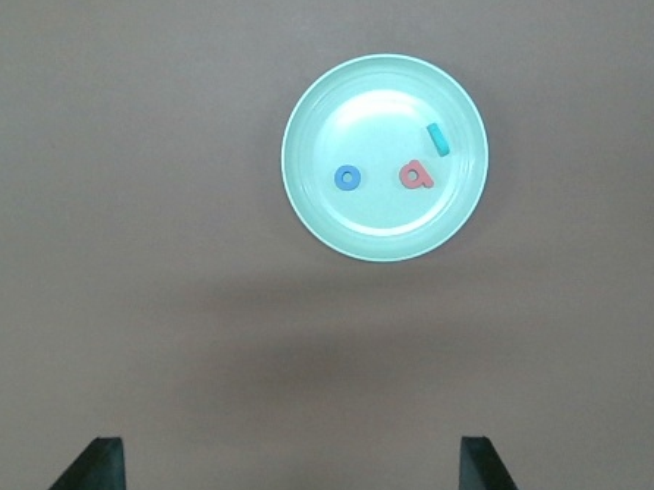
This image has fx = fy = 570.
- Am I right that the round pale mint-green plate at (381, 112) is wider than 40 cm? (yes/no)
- No.
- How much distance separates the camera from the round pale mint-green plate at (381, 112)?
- About 554 mm.
